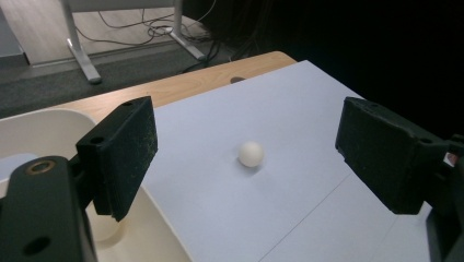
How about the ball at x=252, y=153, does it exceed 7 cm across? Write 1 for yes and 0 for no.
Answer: 0
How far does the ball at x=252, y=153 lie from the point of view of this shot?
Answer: 0.361 m.
